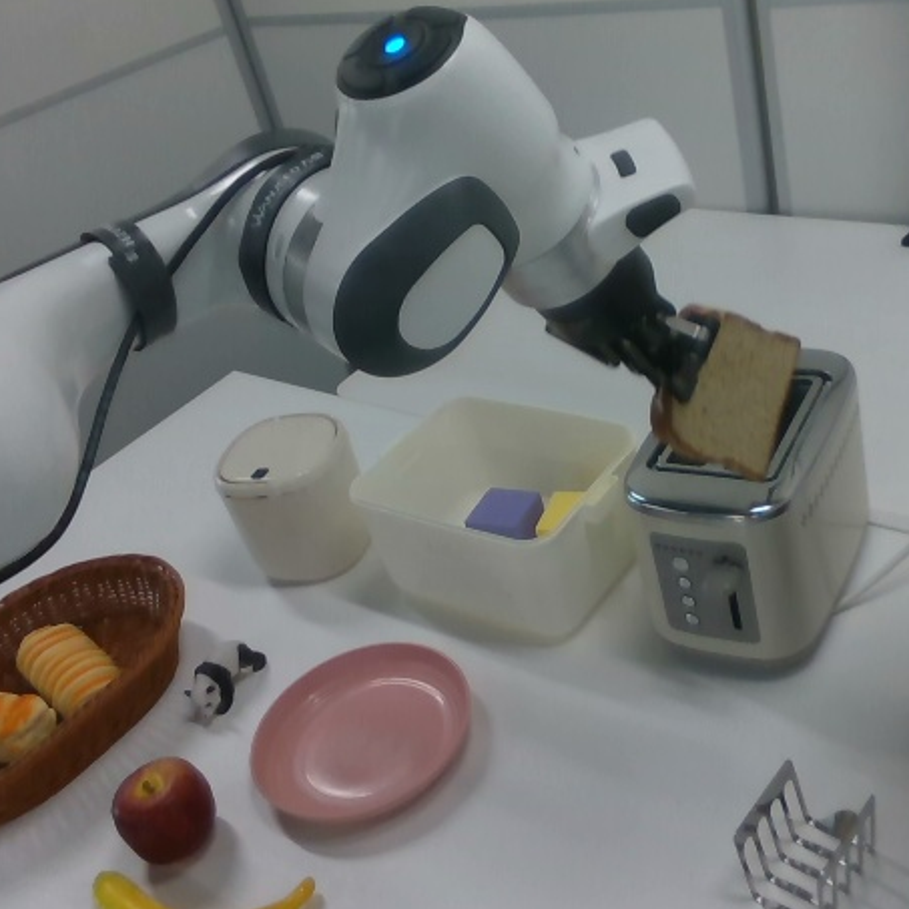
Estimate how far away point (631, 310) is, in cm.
73.9
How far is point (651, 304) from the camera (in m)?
0.75
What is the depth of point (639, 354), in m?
0.79
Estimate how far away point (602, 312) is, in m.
0.73
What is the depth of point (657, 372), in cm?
82.4
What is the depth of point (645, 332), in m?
0.77
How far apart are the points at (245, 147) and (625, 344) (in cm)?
26.2
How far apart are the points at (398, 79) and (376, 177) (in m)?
0.05
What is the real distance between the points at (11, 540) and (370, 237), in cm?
21.4
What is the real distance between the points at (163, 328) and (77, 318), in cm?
5.9
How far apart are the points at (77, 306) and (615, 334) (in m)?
0.31
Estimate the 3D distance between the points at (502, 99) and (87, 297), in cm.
22.9
